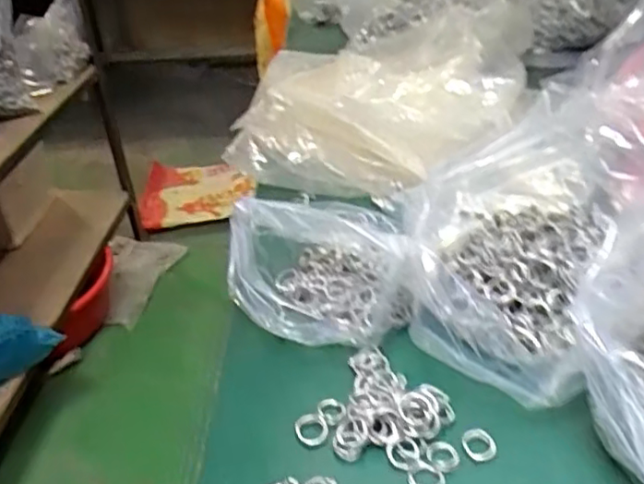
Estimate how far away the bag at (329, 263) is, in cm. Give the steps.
Edge pixels: (227, 271), (408, 271)
Real size: about 14.9 cm
Apparent size = 408 - 227 = 181 px
Focal length: about 620 px
Depth = focal length * real size / apparent size = 620 * 14.9 / 181 = 51.0 cm
